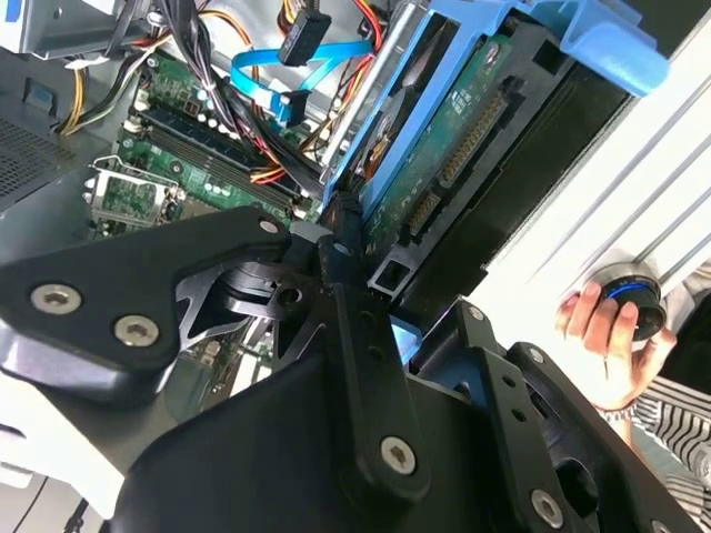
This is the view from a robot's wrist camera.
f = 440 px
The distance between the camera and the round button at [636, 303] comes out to 41 cm.
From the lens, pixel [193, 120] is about 35 cm away.
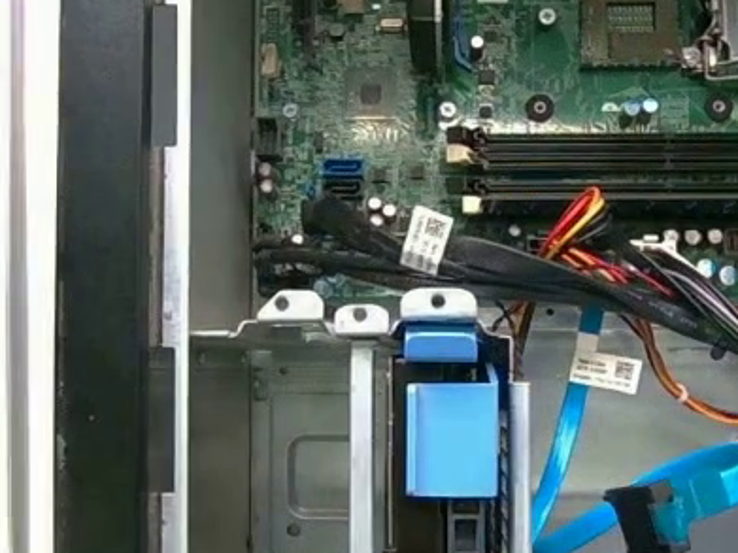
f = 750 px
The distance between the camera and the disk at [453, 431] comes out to 17 cm.
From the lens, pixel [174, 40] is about 17 cm away.
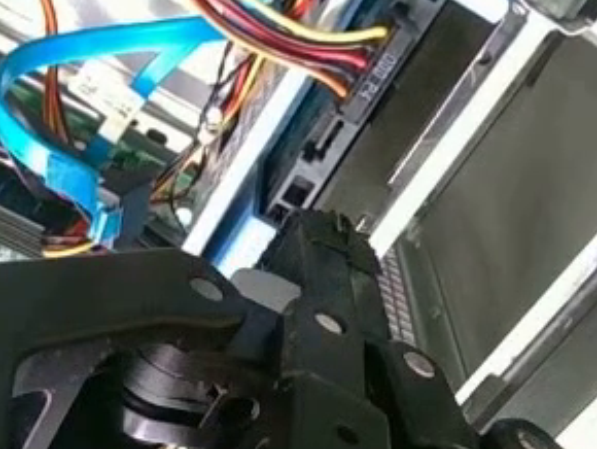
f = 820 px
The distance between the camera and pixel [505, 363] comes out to 21 cm.
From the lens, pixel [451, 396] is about 12 cm away.
